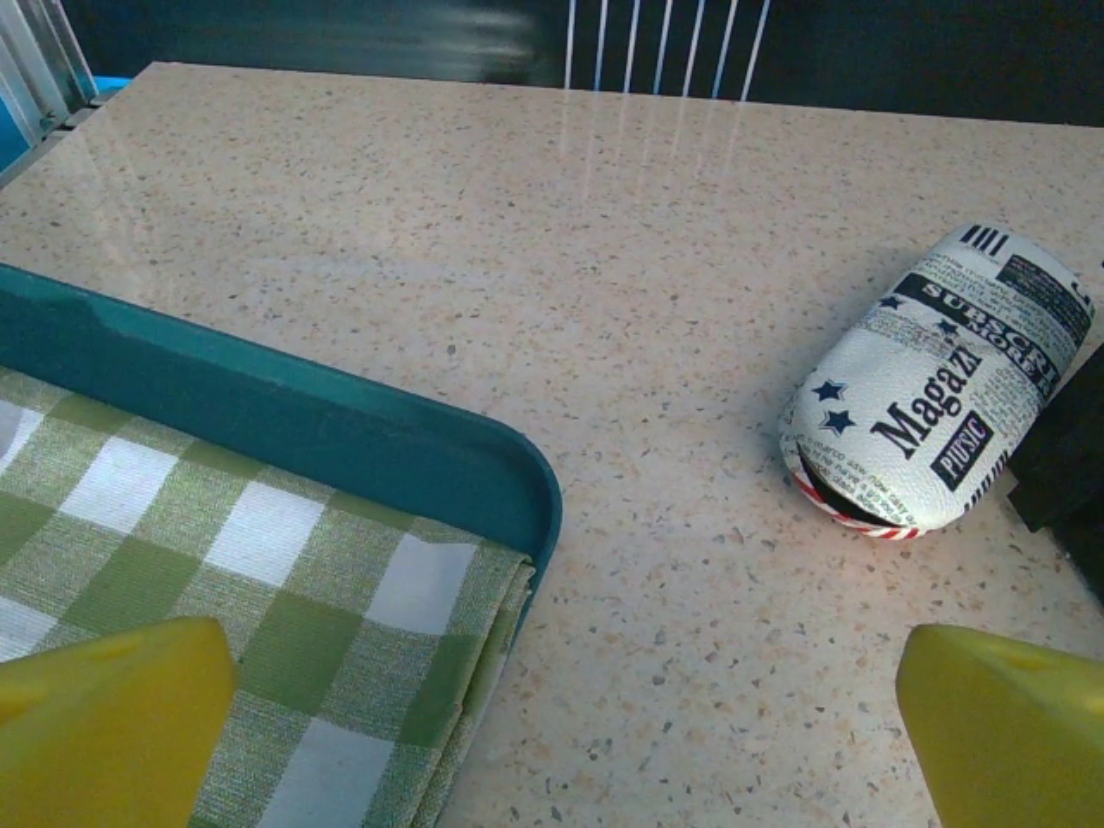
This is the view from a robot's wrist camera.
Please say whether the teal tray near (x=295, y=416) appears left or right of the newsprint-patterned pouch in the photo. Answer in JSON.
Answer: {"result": "left"}
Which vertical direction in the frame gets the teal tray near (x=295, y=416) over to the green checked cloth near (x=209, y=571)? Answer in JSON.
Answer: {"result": "down"}
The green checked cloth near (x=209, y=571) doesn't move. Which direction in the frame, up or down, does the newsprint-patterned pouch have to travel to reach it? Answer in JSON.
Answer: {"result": "down"}
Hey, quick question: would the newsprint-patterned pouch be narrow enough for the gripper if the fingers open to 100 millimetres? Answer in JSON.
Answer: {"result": true}
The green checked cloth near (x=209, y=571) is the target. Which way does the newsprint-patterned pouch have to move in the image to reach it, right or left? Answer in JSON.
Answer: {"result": "left"}
